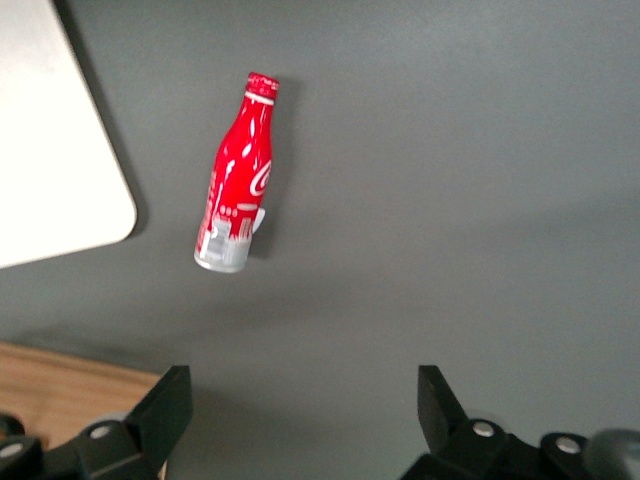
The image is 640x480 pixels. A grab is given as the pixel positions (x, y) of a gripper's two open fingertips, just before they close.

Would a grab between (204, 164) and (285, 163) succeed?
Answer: Yes

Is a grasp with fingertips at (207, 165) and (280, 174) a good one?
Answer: Yes

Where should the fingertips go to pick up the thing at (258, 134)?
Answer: [[206, 163], [279, 183]]

